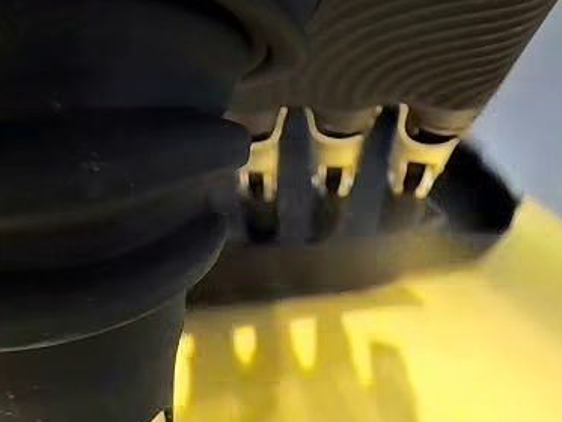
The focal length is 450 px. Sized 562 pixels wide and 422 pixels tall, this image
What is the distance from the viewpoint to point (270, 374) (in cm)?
17.6

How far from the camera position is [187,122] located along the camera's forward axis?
2.29 inches

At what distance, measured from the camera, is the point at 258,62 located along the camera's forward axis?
7.2cm

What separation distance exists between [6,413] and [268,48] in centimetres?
6.1

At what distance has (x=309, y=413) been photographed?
165 mm

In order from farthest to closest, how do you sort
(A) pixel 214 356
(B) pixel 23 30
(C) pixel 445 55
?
(A) pixel 214 356
(C) pixel 445 55
(B) pixel 23 30

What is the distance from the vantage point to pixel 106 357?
0.059 metres

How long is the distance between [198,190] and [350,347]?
0.532ft

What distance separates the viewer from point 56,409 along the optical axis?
0.191 ft

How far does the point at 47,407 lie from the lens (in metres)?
0.058

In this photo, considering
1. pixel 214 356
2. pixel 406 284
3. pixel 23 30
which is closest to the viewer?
pixel 23 30

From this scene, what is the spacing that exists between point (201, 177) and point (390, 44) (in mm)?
43

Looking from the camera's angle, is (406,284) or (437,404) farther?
(406,284)

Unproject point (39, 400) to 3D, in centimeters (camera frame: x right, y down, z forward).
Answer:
(-3.2, 2.5, 5.7)

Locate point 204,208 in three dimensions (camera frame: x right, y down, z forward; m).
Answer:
(-0.011, 0.000, 0.067)

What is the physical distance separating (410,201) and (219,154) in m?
0.096

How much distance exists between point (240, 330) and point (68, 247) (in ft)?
0.490

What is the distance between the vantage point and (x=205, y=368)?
0.170m

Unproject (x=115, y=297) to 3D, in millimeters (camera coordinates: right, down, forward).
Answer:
(-20, 10, 54)

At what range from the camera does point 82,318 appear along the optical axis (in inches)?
2.02

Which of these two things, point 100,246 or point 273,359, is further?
point 273,359

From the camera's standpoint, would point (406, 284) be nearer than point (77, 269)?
No

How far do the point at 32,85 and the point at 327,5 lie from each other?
0.152ft
